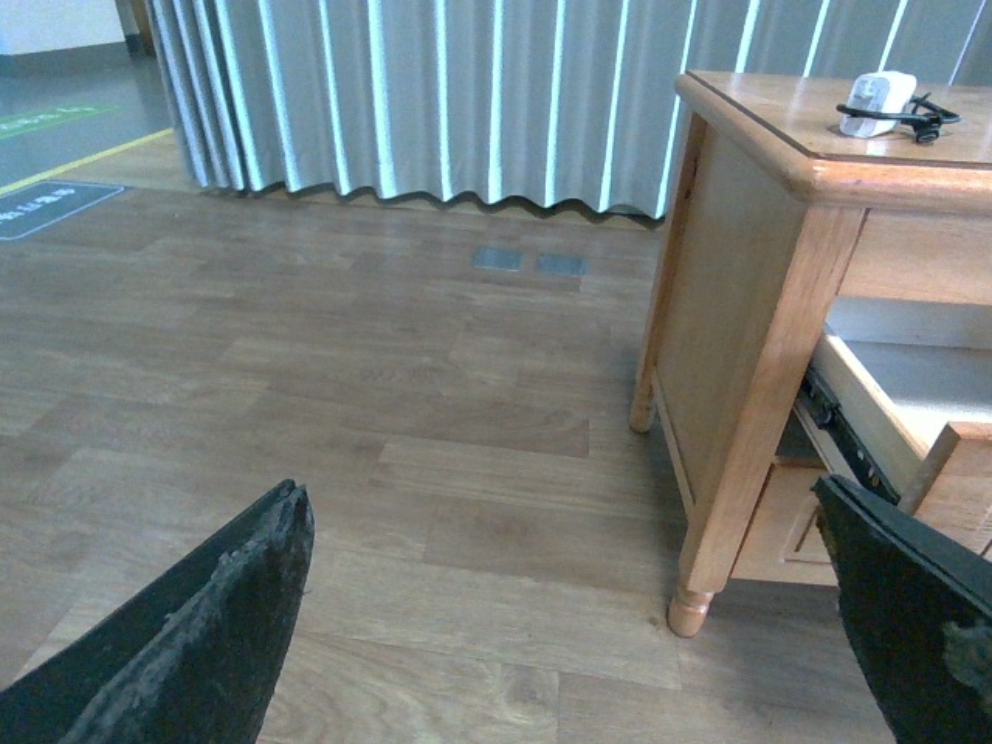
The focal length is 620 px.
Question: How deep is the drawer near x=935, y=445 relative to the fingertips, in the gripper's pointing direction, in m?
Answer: Around 0.181 m to go.

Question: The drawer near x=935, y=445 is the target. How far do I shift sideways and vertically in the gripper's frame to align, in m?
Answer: You'd move 0.220 m right and 0.122 m down.

